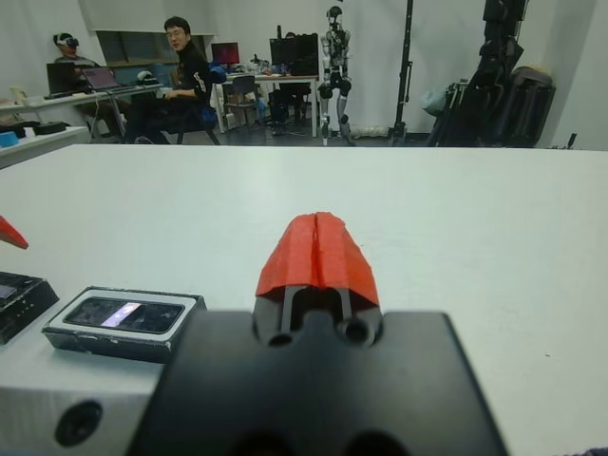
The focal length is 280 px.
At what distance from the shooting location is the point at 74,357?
204 millimetres

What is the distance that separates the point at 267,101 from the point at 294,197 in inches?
148.66

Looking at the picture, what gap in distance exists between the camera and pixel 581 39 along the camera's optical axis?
6.843 ft

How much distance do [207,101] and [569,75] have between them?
3.06m

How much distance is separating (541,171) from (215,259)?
53.2 cm

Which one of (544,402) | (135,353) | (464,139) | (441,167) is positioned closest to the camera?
(544,402)

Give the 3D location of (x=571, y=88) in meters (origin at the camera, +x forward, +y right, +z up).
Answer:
(2.257, 2.117, 1.291)

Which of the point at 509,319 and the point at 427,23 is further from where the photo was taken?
the point at 427,23

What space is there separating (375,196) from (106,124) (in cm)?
349.9

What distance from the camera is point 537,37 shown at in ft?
8.41

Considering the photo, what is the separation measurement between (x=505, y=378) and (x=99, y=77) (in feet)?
11.54

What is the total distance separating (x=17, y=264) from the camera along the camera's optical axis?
1.007ft

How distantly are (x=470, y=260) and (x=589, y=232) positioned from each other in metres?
0.16

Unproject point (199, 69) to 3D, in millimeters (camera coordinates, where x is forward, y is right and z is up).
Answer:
(2387, -958, 1492)

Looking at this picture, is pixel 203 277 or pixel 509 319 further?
pixel 203 277

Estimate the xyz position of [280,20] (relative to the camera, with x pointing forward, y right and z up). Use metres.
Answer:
(3.342, -0.387, 2.680)

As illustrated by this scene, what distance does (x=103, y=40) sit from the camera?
3110mm

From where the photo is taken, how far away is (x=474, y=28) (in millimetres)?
2672

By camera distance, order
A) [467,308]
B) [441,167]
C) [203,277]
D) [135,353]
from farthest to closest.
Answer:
[441,167] > [203,277] > [467,308] > [135,353]

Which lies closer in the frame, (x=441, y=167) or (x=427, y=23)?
(x=441, y=167)

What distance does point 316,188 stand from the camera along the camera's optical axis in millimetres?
447

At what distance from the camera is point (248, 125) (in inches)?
149.72

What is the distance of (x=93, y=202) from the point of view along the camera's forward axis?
0.44 meters
